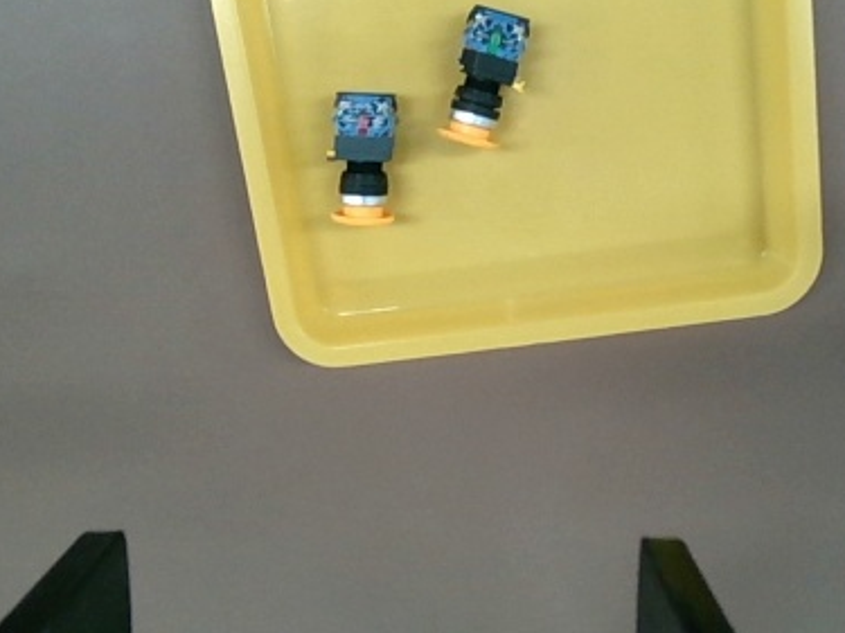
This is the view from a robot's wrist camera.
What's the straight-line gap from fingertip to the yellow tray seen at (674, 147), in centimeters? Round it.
~41 centimeters

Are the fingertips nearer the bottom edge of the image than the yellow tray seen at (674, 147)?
yes

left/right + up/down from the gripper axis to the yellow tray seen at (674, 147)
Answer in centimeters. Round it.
15 centimeters right, 7 centimeters up

